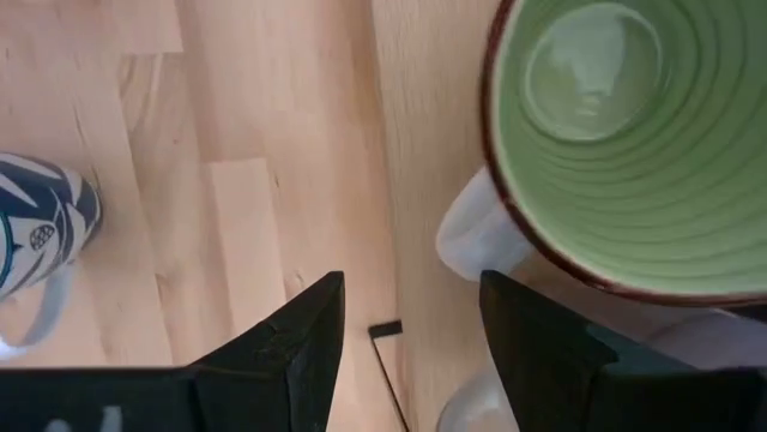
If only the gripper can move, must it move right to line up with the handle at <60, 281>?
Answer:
no
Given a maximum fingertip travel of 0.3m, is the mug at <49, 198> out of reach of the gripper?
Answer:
no
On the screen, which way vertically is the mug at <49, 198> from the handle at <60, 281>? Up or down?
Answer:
up
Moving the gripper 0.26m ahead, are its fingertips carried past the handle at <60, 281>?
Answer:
yes
